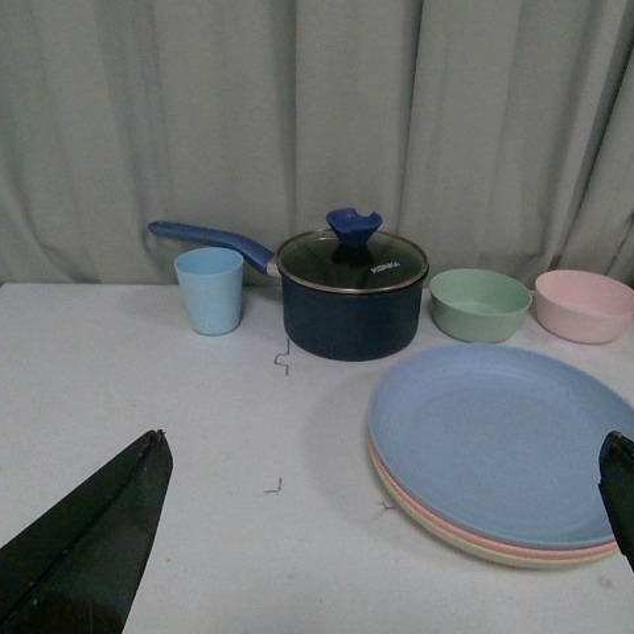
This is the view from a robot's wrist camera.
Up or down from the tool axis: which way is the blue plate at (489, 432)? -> You'd move down.
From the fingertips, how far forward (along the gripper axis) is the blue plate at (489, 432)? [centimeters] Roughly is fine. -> Roughly 27cm ahead of the tips.
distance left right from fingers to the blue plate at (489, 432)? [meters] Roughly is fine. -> Should be 0.14m to the right.
